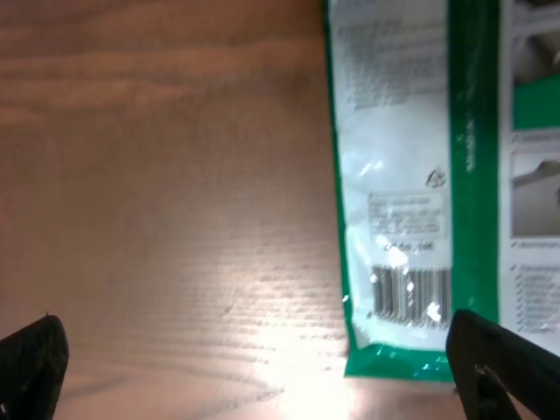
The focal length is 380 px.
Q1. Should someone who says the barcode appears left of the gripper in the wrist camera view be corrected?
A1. Yes

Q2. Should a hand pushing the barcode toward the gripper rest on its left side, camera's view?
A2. No

